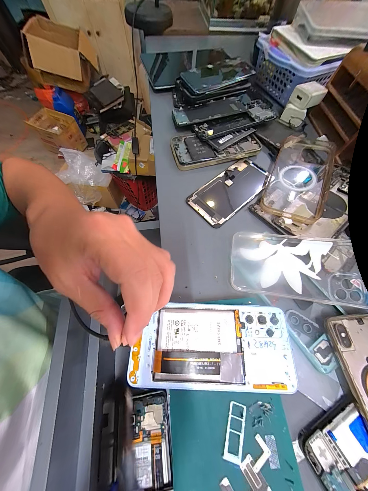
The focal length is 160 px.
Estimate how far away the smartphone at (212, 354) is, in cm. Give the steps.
Opposite edges: (130, 351), (293, 358)
True size parallel to the image plane ≈ 16.6 cm
Apparent size = √((293 - 130)² + (358 - 351)²) = 163 px
Distance from the camera = focal length × true size / apparent size = 160 × 16.6 / 163 = 16.3 cm
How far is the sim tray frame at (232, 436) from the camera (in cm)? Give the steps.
Opposite edges: (239, 403), (231, 463)
True size parallel to the image plane ≈ 5.4 cm
Apparent size = √((239 - 231)² + (463 - 403)²) = 61 px
Distance from the camera = focal length × true size / apparent size = 160 × 5.4 / 61 = 14.2 cm
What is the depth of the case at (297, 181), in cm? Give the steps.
Opposite edges: (317, 140), (295, 223)
True size parallel to the image plane ≈ 14.3 cm
Apparent size = √((317 - 295)² + (223 - 140)²) = 86 px
Distance from the camera = focal length × true size / apparent size = 160 × 14.3 / 86 = 26.6 cm
